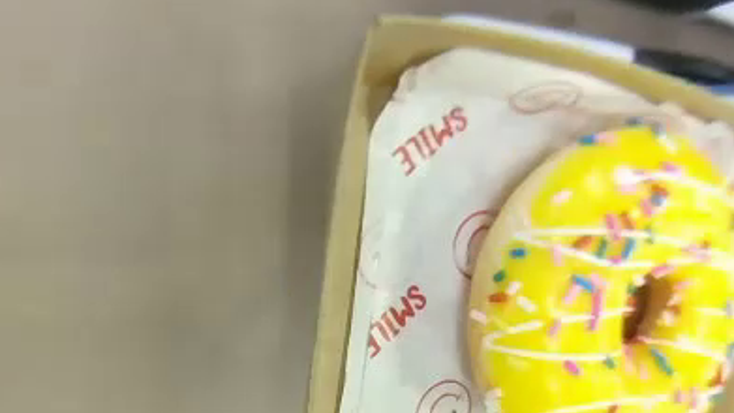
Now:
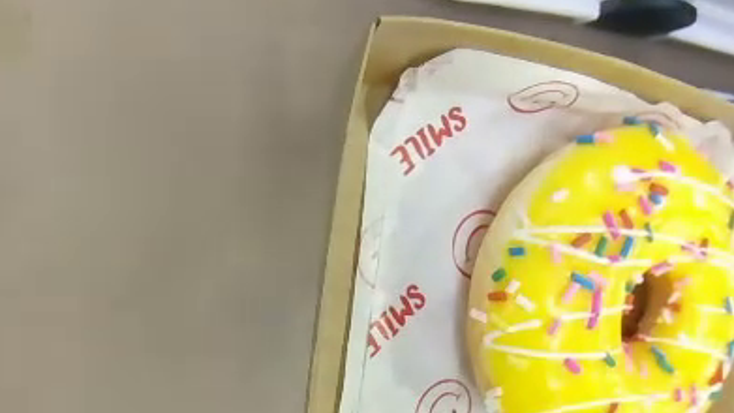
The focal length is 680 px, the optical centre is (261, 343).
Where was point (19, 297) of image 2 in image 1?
out of view
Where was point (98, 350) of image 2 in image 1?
[10, 374]
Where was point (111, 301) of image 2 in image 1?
[23, 317]
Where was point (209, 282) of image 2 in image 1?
[138, 297]
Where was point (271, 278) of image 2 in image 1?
[214, 294]
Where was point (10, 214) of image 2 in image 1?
out of view
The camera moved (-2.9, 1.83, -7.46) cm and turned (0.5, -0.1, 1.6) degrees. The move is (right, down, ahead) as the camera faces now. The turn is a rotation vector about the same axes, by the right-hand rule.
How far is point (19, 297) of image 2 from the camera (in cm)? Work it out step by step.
In image 1: out of view, so can't triangulate
Estimated depth ≈ 39.6 cm
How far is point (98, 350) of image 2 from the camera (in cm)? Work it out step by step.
In image 1: (10, 374)
Lens distortion: too large to triangulate
Estimated depth ≈ 41.0 cm
